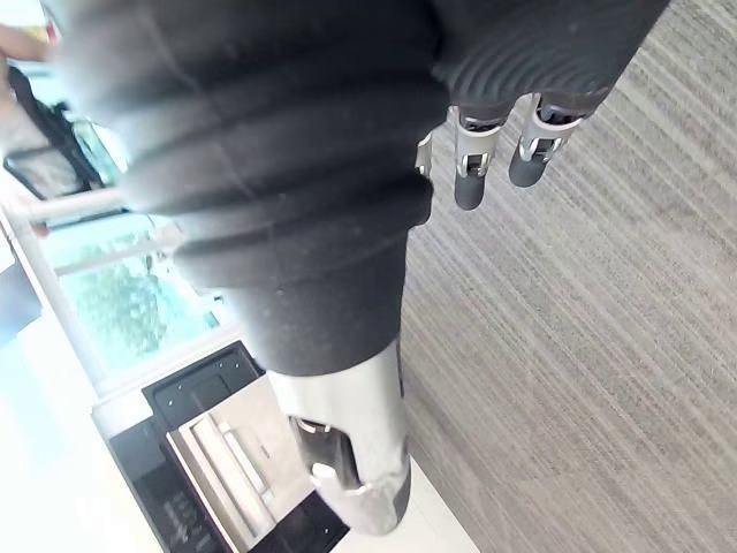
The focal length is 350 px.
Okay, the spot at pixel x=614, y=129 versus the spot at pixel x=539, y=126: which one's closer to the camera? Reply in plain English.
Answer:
The spot at pixel x=539, y=126 is nearer the lens.
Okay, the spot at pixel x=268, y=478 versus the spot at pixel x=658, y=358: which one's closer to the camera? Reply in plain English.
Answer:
The spot at pixel x=658, y=358 is nearer the lens.
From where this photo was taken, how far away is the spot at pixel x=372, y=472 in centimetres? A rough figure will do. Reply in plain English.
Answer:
Its depth is about 8 centimeters.
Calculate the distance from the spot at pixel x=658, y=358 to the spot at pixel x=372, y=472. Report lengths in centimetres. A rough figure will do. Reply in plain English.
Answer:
I'd say 73 centimeters.
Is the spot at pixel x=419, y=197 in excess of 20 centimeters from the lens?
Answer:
no
